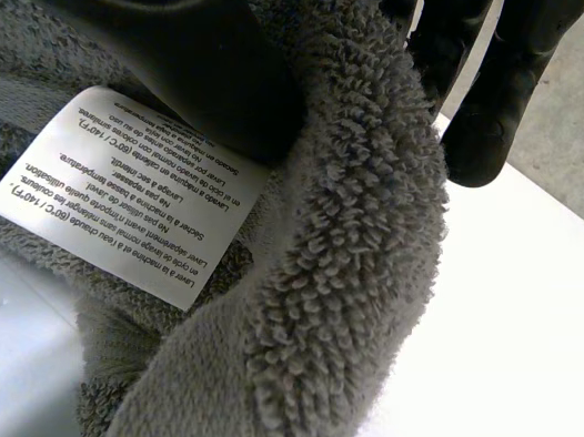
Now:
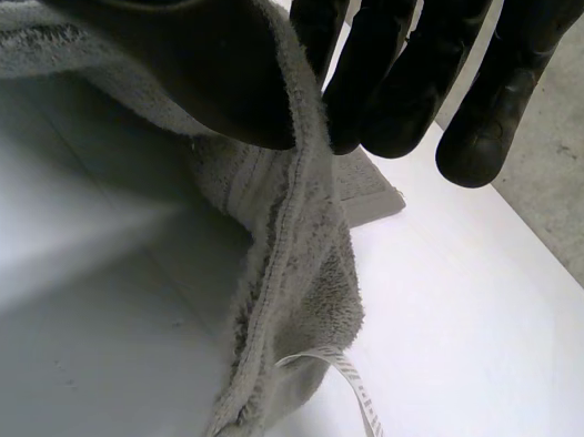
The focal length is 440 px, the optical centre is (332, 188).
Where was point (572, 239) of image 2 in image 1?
[563, 171]
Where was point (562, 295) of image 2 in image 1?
[561, 230]
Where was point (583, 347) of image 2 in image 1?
out of view
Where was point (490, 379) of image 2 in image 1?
[474, 324]
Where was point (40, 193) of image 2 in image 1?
out of view
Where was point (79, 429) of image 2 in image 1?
out of view
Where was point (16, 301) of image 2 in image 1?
out of view
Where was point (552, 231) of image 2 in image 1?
[540, 167]
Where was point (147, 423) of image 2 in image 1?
out of view
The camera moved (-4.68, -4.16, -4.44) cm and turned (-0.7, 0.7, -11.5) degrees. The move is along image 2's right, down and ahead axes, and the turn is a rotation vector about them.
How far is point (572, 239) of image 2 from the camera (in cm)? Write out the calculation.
Same point in image 1: (563, 171)
Lens distortion: small
Corrected for the turn = (563, 171) rotated by (0.7, -0.7, 11.5) degrees = (555, 211)
Shift in y = 211 - 239 = -28 px
Pixels from centre = 211 - 188 = 23 px
Depth = (focal length * move down - pixels from centre * move ahead) / shift = (440 * (-4.16) - 23 * (-4.44)) / (-28) = (-1830.4 - (-102.12)) / (-28) = -1728.28 / (-28) = 61.7 cm
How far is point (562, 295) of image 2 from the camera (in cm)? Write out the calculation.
Same point in image 1: (561, 230)
Lens distortion: small
Corrected for the turn = (561, 230) rotated by (0.7, -0.7, 11.5) degrees = (542, 268)
Shift in y = 268 - 295 = -27 px
Pixels from centre = 268 - 188 = 80 px
Depth = (focal length * move down - pixels from centre * move ahead) / shift = (440 * (-4.16) - 80 * (-4.44)) / (-27) = (-1830.4 - (-355.2)) / (-27) = -1475.2 / (-27) = 54.6 cm
